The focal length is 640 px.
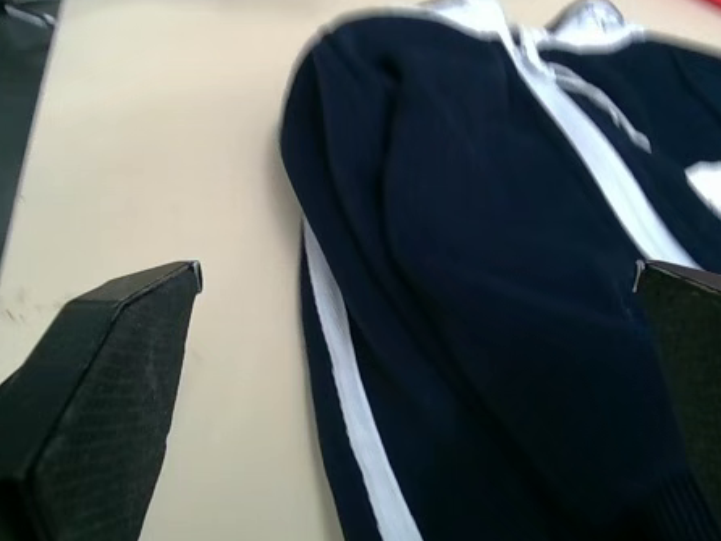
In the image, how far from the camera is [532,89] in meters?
0.27

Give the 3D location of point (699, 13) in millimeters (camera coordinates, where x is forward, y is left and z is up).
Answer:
(519, -286, 217)

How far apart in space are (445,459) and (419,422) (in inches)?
0.46

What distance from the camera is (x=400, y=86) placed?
0.25m

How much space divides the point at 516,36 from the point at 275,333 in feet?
0.70

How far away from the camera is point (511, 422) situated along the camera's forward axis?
154 mm

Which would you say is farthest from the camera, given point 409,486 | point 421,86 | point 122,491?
point 421,86

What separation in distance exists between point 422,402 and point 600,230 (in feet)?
0.29

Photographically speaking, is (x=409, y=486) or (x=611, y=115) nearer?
(x=409, y=486)

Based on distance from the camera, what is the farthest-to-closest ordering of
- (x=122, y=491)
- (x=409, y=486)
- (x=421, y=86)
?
(x=421, y=86) > (x=409, y=486) > (x=122, y=491)

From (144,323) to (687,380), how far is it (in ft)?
0.23

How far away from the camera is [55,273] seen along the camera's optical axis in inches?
8.29

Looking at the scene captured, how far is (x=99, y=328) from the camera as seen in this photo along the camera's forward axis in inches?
2.77

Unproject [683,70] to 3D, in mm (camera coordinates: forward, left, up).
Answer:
(320, -166, 103)

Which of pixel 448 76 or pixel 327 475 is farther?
pixel 448 76

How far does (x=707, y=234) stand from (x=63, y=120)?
263 mm

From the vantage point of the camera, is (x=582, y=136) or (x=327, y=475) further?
(x=582, y=136)

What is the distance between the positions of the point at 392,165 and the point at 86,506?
16.5cm

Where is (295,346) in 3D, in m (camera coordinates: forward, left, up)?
(0.192, 0.019, -0.022)

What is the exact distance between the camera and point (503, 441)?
6.10 inches

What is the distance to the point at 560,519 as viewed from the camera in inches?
5.54

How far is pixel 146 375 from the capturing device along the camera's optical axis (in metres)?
0.08

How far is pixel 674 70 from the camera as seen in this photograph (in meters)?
0.33
